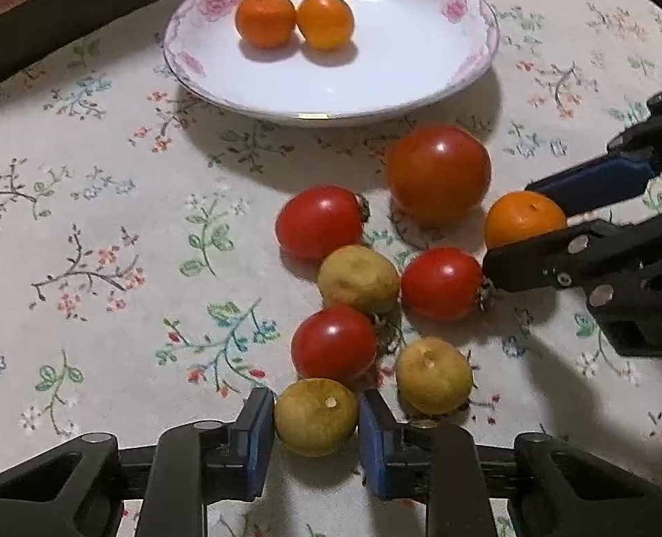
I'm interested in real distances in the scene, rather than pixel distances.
Measured point to point, the spot at pixel (x=307, y=392) and the spot at pixel (x=218, y=258) are 88 mm apart.
The 3D distance between the spot at pixel (x=495, y=324) and the spot at pixel (x=184, y=179) comes to 154 mm.
Of the spot at pixel (x=495, y=324) and the spot at pixel (x=307, y=392), the one nearer the lens is the spot at pixel (x=307, y=392).
From the viewpoint of this photo, the spot at pixel (x=347, y=470) is 163 mm away.
Taking the spot at pixel (x=147, y=332) as the reference, the spot at pixel (x=184, y=179) is farther away by 43 mm.
Out of the spot at pixel (x=556, y=448) and the spot at pixel (x=218, y=258), the one further from the camera is the spot at pixel (x=218, y=258).
